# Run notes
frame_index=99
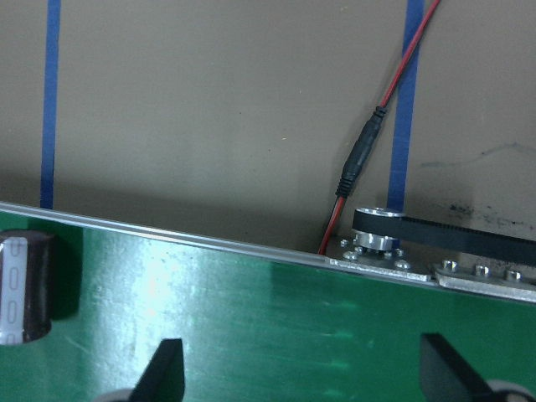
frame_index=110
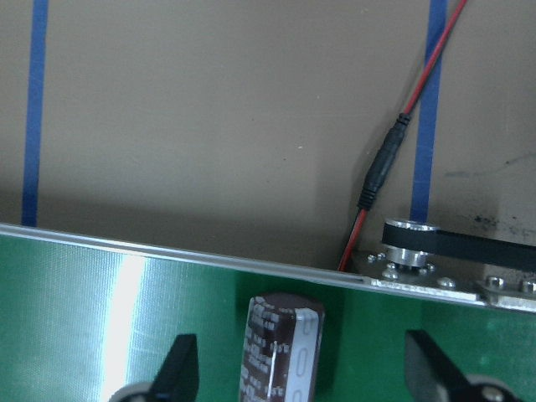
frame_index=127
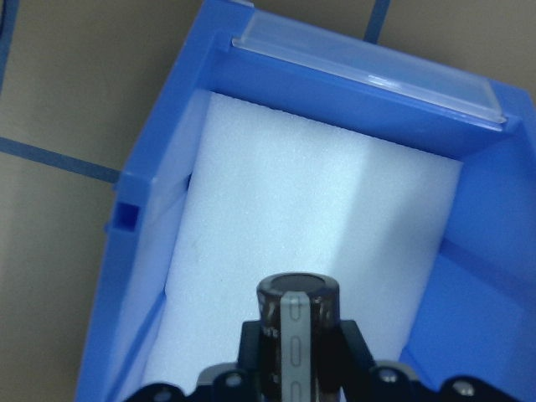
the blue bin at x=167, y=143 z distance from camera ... 6.6 in
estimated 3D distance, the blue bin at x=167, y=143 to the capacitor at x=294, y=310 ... 3.5 in
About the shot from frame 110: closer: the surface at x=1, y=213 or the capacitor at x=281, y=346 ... the capacitor at x=281, y=346
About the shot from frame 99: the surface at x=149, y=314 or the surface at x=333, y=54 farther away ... the surface at x=333, y=54
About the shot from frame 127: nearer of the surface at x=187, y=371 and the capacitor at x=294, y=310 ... the capacitor at x=294, y=310
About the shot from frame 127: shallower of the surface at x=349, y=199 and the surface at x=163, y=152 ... the surface at x=163, y=152
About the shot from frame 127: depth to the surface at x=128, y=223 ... 6.2 in
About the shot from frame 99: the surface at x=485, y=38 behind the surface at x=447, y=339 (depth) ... 1.9 in
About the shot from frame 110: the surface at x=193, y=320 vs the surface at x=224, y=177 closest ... the surface at x=193, y=320
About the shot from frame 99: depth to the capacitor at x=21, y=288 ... 7.7 in
